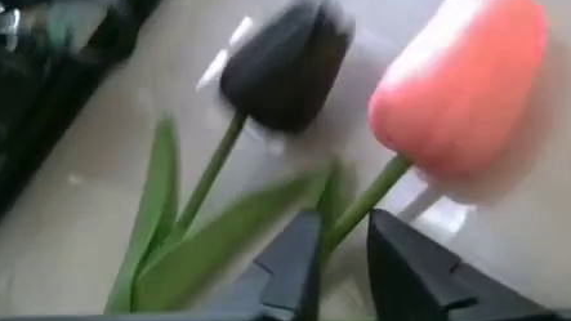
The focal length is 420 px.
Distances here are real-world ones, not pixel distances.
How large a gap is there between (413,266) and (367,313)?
39 mm

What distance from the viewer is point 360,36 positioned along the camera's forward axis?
0.129 metres

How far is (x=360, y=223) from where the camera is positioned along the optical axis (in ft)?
0.376

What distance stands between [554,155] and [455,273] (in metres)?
0.042

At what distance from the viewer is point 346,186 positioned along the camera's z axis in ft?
0.392

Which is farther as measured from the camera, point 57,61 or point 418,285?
point 57,61

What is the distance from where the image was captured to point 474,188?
0.097 meters

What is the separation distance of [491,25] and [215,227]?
0.099 metres

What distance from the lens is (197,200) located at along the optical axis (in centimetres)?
14.7

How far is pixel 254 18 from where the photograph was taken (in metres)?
0.161

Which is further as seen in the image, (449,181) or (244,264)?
(244,264)

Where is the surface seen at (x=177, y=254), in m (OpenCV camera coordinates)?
(-0.035, 0.031, 0.139)

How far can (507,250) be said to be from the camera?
8.7 centimetres

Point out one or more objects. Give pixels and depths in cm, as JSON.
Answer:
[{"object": "pink tulip", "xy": [458, 76], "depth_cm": 9.3}, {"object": "dark tulip", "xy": [284, 65], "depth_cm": 11.7}]

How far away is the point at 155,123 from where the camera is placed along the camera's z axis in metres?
0.175

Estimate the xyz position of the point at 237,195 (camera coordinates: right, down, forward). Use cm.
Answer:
(-1.6, 1.2, 14.2)

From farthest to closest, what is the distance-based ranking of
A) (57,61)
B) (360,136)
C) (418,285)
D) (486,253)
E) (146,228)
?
(57,61) > (146,228) > (360,136) > (486,253) > (418,285)

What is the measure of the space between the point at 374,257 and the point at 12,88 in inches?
8.40
